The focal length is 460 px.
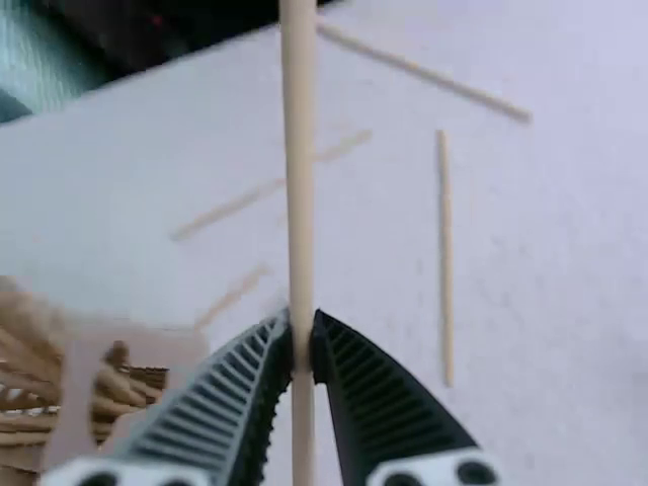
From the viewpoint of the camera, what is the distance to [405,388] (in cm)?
10.1

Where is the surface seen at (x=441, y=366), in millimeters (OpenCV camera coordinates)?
(86, 86, 309)

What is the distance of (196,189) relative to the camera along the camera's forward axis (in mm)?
354

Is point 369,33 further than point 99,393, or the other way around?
point 369,33

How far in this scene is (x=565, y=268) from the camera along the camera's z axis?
1.012 feet

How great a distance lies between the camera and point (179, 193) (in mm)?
355

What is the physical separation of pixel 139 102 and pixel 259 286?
17.9 cm

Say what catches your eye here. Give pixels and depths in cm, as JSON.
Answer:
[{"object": "beige plastic basket", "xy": [87, 391], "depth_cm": 19.4}, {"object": "white tabletop", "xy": [568, 304], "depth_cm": 30.5}]

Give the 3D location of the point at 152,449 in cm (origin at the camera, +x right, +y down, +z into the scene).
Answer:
(-2.9, 3.8, 8.4)

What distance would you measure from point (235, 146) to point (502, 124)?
19.7 centimetres

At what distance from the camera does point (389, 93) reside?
1.133 feet

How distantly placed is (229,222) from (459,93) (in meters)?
0.194

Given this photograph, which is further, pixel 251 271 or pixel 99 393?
pixel 251 271

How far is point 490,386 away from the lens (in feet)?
0.991

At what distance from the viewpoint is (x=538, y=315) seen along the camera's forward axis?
0.306m

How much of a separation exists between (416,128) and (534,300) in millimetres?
145

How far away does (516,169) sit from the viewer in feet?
1.061
